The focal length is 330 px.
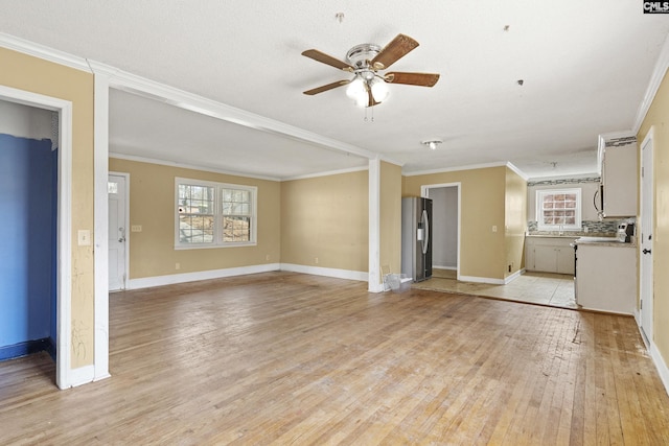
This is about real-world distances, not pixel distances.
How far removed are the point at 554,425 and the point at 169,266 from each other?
6610mm

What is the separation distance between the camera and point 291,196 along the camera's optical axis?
872 cm

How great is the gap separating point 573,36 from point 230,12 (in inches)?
87.9

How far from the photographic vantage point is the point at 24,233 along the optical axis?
307 centimetres

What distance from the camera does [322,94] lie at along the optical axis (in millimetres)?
3256

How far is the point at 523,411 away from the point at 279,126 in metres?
3.71

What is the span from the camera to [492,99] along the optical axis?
11.0 ft

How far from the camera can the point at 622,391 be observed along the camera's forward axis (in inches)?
95.7

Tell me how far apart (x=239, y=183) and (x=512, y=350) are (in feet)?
21.6

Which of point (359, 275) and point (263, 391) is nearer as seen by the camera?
point (263, 391)

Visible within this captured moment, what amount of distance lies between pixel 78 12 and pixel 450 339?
4.01 metres

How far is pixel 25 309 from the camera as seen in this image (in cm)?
310

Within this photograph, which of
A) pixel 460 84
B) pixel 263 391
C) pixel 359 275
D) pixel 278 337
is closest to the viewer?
pixel 263 391

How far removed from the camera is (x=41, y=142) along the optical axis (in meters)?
3.15

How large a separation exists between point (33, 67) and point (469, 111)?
3902 millimetres

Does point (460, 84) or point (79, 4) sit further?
point (460, 84)

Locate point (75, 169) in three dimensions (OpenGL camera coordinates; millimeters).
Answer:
(-1945, 401, -2494)

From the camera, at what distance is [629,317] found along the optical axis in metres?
4.39

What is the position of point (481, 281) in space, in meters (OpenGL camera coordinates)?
(3.04, -1.21, -6.86)

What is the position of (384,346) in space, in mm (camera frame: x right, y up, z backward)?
(495, -1229, -3305)

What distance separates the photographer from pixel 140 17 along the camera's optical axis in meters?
2.05

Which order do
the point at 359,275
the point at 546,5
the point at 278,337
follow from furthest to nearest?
1. the point at 359,275
2. the point at 278,337
3. the point at 546,5

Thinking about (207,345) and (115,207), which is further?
(115,207)
